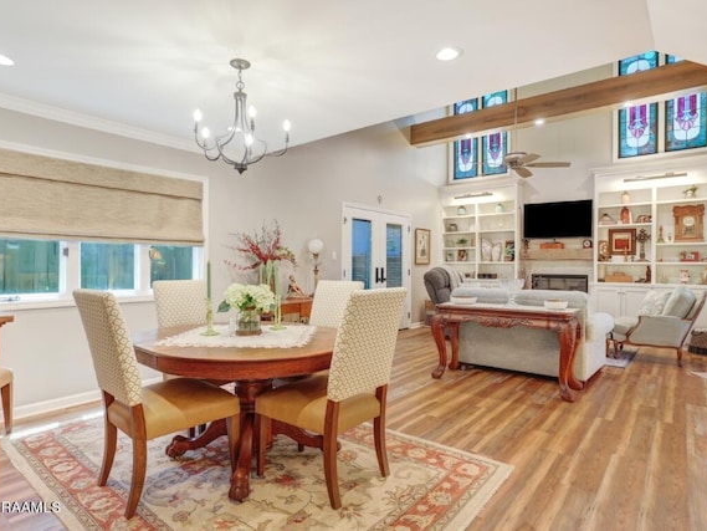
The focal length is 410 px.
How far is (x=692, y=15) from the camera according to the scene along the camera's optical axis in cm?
243

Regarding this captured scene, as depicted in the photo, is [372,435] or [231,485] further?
[372,435]

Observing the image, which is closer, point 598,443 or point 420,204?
point 598,443

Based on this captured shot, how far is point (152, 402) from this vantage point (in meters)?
1.96

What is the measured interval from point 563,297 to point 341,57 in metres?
2.89

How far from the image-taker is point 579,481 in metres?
2.19

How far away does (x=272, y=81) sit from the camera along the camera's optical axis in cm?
289

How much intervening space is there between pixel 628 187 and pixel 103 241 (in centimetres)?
726

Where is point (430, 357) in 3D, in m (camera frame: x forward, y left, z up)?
(5.12, -0.95, -1.14)

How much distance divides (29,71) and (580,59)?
3.52 metres

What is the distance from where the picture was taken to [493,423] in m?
3.01

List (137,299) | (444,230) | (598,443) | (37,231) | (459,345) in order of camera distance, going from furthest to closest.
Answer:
(444,230)
(459,345)
(137,299)
(37,231)
(598,443)

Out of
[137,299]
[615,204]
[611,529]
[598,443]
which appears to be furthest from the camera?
[615,204]

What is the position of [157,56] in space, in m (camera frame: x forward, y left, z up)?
(2.49, 1.19, 1.27)

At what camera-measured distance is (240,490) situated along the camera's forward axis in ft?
6.53

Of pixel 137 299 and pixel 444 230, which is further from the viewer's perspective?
pixel 444 230

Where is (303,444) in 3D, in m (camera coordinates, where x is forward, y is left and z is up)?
(2.35, 0.28, -1.02)

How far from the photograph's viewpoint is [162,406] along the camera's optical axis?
1941mm

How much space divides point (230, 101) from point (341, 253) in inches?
121

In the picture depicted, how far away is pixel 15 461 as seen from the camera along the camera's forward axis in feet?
7.75

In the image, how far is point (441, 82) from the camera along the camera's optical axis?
9.60ft

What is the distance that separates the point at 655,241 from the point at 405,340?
157 inches

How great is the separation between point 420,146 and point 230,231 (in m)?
4.19
